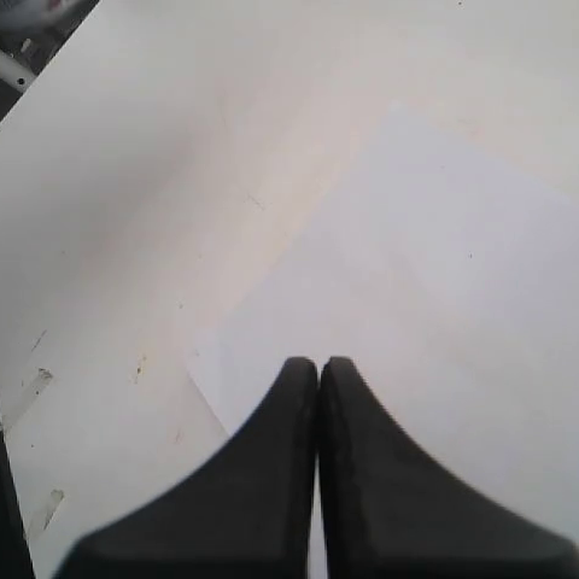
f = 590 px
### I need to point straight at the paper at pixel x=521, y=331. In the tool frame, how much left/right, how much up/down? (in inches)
4.2 to the right / 2.5 down

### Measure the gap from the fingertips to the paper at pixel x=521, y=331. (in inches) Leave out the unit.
8.3

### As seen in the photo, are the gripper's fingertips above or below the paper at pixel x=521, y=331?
below

